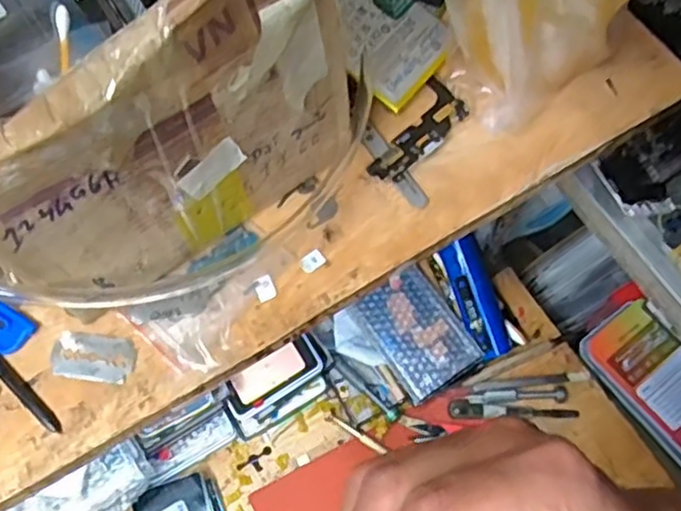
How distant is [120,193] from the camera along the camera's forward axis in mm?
276

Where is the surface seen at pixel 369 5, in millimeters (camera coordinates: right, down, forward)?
(16, -139, 386)

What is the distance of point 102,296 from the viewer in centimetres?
32.4

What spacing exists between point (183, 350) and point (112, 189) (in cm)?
10.3

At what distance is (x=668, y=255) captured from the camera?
20.61 inches

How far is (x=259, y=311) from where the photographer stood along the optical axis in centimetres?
35.0

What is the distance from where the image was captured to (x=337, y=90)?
1.020ft

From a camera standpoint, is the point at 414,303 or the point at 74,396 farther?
the point at 414,303

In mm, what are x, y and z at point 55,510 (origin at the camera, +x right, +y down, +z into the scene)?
(-235, 210, 572)

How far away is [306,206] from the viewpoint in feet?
1.198

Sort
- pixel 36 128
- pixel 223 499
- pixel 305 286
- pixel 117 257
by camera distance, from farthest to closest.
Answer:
pixel 223 499 > pixel 305 286 > pixel 117 257 > pixel 36 128

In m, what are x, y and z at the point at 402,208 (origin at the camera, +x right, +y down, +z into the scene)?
(0.032, -0.025, 0.365)

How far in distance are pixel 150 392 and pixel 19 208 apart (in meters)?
0.125

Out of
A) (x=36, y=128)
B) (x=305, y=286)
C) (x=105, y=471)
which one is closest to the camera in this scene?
(x=36, y=128)

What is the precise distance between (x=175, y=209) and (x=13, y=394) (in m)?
0.126

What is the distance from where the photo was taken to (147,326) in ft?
1.143

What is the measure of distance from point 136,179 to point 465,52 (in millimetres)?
182

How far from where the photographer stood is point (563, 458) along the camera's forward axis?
21.8 centimetres

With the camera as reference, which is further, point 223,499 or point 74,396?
point 223,499

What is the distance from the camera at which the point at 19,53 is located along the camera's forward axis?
299mm

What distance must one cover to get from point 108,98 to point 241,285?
15.6 cm

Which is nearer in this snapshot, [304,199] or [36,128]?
[36,128]

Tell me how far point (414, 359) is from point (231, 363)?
1.227ft
